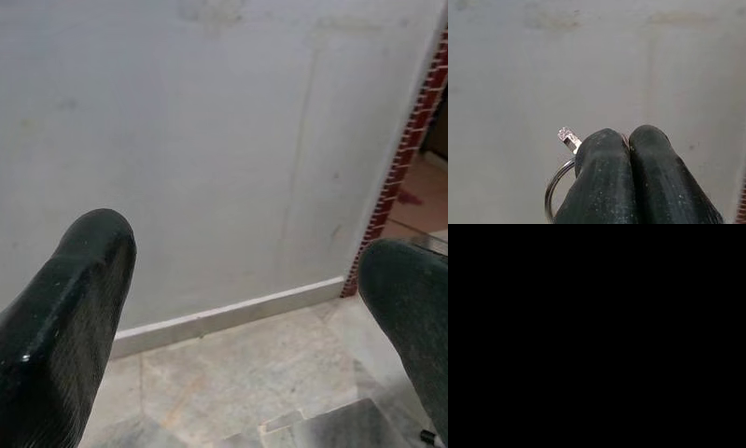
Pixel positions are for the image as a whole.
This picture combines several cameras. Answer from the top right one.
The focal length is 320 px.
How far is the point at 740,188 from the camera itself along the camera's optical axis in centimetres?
93.9

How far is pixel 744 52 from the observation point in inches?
31.26

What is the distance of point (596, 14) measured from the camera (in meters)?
0.71

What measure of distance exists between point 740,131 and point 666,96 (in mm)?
232

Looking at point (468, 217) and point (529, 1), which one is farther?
point (468, 217)

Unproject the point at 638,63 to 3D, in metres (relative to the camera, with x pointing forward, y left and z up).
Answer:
(0.775, -0.097, 0.114)

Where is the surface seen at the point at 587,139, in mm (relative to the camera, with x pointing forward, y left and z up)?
(91, 3, -8)

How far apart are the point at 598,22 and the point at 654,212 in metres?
0.69

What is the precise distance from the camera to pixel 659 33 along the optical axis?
0.75m

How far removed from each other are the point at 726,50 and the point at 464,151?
2.271ft

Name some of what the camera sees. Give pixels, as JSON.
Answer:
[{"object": "keys", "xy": [558, 175]}]

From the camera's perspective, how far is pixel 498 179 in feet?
2.77

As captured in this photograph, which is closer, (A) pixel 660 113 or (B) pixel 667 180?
(B) pixel 667 180

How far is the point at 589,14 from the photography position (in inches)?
28.00

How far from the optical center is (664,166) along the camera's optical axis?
72 mm

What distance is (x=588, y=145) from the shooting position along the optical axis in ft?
0.28

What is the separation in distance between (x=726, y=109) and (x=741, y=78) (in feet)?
0.27

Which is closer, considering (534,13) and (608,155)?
(608,155)
